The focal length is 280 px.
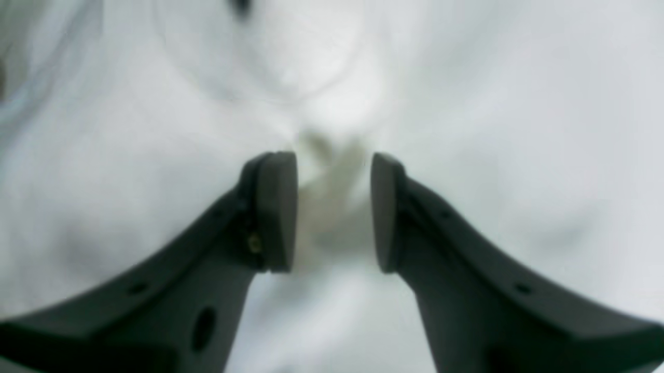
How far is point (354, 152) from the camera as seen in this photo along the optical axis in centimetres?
14.9

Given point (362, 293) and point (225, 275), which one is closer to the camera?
point (225, 275)

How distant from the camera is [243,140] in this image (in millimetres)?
157

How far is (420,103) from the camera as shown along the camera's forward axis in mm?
147

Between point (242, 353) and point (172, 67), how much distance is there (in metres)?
0.163

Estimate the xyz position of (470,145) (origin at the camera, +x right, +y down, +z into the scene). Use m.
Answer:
(0.068, -0.020, 0.141)

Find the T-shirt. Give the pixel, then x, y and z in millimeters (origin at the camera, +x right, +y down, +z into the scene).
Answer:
(328, 176), at (-2, -5, 149)

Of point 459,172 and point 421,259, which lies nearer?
point 421,259

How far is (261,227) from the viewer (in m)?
0.088

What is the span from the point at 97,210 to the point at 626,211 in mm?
271

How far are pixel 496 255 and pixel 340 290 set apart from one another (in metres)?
0.090

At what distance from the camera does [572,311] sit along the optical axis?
47 millimetres

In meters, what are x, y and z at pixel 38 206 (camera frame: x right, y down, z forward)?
(-0.174, 0.012, 0.165)

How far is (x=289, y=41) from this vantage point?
160 mm

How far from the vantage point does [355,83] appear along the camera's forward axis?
0.154 meters

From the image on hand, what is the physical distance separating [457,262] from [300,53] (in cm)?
14.0

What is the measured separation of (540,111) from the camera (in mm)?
138
